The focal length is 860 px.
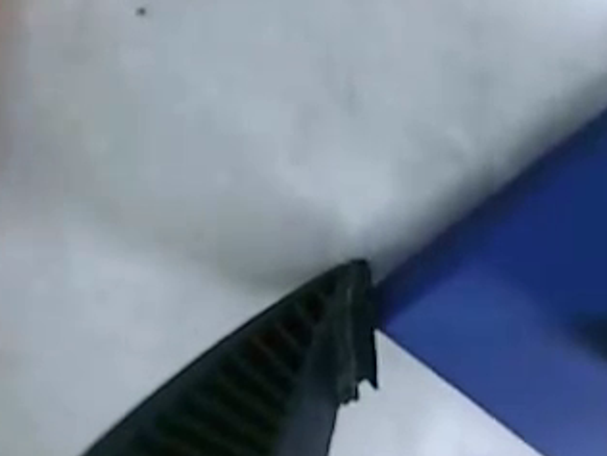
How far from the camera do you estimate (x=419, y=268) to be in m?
0.108

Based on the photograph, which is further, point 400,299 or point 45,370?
point 45,370

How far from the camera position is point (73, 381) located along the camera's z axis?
0.133 metres

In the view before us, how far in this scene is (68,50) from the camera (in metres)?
0.100

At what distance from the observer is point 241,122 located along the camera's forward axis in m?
0.102

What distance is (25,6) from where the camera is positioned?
0.098m

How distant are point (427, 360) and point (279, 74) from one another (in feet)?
0.138

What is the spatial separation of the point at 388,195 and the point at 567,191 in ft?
0.072

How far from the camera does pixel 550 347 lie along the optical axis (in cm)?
10.9

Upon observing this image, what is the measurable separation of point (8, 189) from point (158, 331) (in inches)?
1.09

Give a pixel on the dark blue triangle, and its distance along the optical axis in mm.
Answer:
[527, 262], 102 mm

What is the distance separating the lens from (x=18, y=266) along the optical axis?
12.1cm

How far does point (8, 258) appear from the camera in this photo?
0.395 feet

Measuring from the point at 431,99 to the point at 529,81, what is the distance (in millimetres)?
11

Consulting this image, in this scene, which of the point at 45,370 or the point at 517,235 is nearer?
the point at 517,235

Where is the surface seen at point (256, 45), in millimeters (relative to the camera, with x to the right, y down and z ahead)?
(-5, -20, 96)

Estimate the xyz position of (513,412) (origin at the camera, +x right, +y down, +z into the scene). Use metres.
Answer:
(0.028, 0.025, 0.117)

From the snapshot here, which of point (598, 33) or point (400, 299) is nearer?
point (598, 33)
